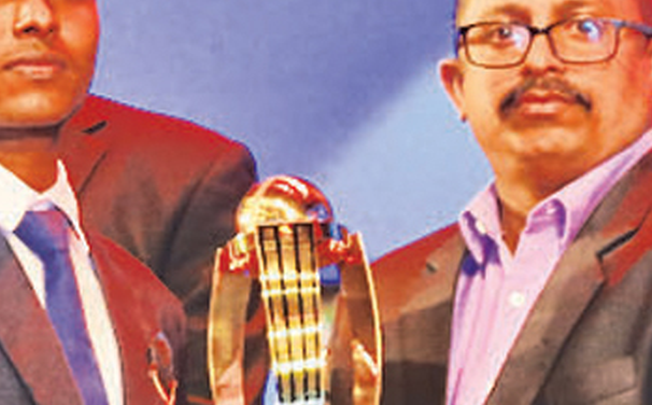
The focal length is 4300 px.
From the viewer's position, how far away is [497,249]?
625 centimetres

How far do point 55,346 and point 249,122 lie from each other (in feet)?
1.98

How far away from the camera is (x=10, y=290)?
20.4ft

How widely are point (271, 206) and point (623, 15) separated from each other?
73 centimetres

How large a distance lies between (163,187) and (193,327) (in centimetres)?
27

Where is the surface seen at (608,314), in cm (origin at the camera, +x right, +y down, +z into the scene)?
(39, 16, 600)

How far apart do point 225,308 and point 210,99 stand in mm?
862

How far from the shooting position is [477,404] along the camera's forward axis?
6148 mm

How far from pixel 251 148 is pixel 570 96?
26.0 inches

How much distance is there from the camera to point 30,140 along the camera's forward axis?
6400 mm

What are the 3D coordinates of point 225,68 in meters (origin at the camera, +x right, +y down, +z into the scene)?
(-0.16, -0.21, 6.67)

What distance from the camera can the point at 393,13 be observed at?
6.53m

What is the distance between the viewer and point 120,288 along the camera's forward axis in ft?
21.0

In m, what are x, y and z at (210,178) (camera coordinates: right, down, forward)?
(-0.18, -0.04, 6.60)

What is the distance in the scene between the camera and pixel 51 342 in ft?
20.3

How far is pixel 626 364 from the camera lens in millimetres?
5939

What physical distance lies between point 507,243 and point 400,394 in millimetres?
269

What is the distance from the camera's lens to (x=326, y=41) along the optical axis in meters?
6.60
